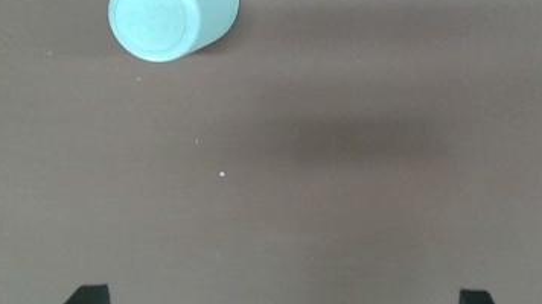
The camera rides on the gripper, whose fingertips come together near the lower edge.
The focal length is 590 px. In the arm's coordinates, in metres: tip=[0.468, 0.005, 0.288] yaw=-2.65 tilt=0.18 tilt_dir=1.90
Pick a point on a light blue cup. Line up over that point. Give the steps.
Light blue cup: at (178, 2)
Where the gripper would land: (322, 55)
Gap right in the picture ≈ -0.082 m
Gap up in the picture ≈ 0.053 m
Picture right, in the arm's axes = (cos(yaw), sin(yaw)) = (cos(-2.65), sin(-2.65)) = (-0.882, -0.472)
Picture up, in the arm's axes = (-sin(yaw), cos(yaw)) = (0.472, -0.882)
Move = gap right * picture right + gap up * picture up = -0.082 * (-0.882, -0.472) + 0.053 * (0.472, -0.882) = (0.097, -0.008) m
Goal = tip + move = (0.468, 0.005) + (0.097, -0.008) = (0.565, -0.003) m
Length of the move = sqrt(0.097^2 + (-0.008)^2) = 0.097 m
Lined up already (within 0.02 m)? 0.097 >= 0.02, so no
